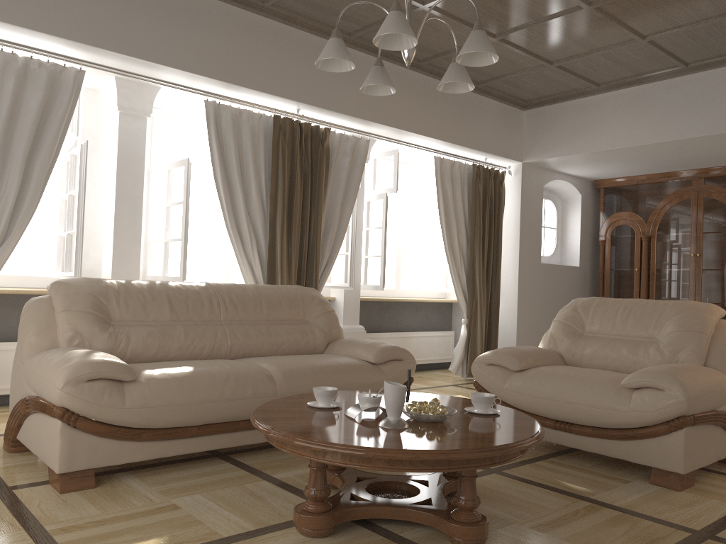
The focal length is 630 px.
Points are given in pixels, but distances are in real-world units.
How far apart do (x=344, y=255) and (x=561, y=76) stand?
8.45 ft

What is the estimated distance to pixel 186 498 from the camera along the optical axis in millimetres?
2608

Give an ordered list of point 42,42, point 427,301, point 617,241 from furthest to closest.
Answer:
point 617,241 > point 427,301 > point 42,42

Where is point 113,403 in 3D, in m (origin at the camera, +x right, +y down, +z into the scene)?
(-1.07, 0.56, 2.70)

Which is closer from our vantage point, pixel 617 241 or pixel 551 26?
pixel 551 26

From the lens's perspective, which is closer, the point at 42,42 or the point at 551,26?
the point at 42,42

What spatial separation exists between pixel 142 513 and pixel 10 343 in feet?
7.92

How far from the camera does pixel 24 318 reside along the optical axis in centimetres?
326

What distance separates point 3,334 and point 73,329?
5.10ft

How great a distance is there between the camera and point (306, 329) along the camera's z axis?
13.3 feet

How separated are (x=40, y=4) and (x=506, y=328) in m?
5.11

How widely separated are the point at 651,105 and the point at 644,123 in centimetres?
17

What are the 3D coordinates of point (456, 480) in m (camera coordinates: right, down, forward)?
(0.40, 0.90, 2.72)

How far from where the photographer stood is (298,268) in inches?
197

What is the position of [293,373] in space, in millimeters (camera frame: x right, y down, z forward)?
(-373, 543, 3358)

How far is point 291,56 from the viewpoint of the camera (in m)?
4.76

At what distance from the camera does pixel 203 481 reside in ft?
9.31

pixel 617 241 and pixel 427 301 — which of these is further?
pixel 617 241

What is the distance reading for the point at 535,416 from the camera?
355 cm

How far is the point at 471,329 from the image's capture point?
633 cm

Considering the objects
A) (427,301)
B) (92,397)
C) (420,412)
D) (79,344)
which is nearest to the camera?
(420,412)

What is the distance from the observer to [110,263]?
444 centimetres

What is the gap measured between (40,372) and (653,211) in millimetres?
6445
